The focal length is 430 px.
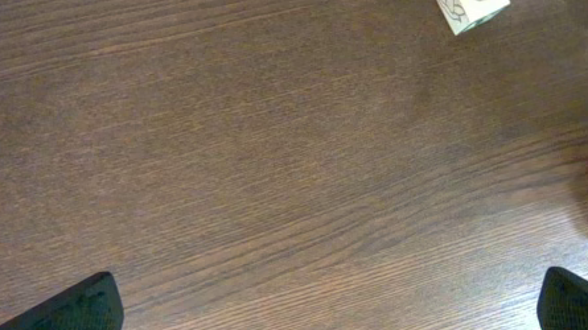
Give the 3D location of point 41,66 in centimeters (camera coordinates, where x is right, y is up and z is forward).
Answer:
(-16.1, 6.3, 28.6)

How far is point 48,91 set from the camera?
0.938ft

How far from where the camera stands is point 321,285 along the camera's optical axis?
0.283m

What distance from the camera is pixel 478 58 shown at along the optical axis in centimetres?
28.3

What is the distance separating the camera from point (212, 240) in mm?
284

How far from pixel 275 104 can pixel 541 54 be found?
0.620ft

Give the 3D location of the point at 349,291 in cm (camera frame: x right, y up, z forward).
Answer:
(3.7, -8.2, 28.2)

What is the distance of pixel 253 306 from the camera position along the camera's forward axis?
28.3 cm

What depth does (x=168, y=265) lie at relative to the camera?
0.931 ft

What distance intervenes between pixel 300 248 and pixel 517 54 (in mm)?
200

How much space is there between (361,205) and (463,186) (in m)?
0.071

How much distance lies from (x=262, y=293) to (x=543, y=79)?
0.790 feet

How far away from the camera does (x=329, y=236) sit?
0.283 metres

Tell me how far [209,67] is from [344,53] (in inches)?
3.53

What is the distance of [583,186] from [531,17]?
124 millimetres

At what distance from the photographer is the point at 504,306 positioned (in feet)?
0.923

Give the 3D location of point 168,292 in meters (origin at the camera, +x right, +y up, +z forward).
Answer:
(-0.079, -0.080, 0.283)

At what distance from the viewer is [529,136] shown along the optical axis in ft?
0.925
